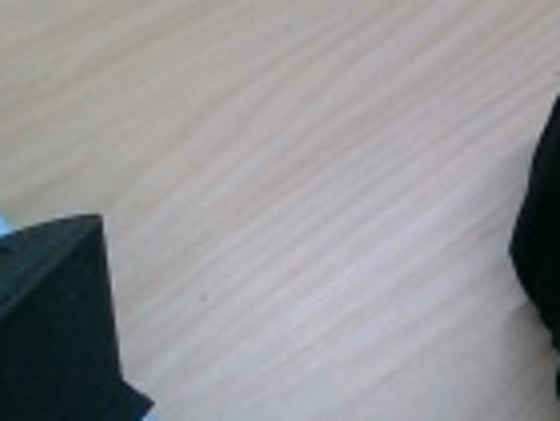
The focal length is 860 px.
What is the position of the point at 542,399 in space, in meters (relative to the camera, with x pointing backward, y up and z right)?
(-0.223, -0.051, 0.070)

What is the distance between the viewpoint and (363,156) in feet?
0.937

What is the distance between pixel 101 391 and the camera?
9.4 centimetres

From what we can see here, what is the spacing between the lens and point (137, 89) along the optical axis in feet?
1.042

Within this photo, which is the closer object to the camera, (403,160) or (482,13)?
(403,160)

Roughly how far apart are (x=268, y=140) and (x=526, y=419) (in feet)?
0.420

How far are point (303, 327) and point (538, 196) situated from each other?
7.6 centimetres

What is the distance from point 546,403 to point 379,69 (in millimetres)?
141

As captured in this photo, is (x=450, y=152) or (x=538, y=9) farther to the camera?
(x=538, y=9)

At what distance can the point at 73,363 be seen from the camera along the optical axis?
88mm

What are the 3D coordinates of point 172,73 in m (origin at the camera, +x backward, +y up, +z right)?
(-0.321, 0.049, -0.037)

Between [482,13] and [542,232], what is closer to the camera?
[542,232]

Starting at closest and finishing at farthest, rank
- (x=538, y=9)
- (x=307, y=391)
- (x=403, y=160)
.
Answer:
(x=307, y=391), (x=403, y=160), (x=538, y=9)

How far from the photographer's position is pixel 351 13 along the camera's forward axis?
33.4 cm

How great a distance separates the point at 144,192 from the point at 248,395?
8.2 cm

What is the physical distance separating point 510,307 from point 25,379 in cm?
18.5

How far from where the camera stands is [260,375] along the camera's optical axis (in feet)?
0.781

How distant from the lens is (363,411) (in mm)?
227

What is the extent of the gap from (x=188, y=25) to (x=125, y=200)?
87mm

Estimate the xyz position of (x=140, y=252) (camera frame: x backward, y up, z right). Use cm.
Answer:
(-27.0, -1.3, -4.0)

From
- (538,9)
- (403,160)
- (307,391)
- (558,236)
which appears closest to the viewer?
(558,236)

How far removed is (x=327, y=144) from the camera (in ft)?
0.954

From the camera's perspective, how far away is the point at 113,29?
0.341 meters
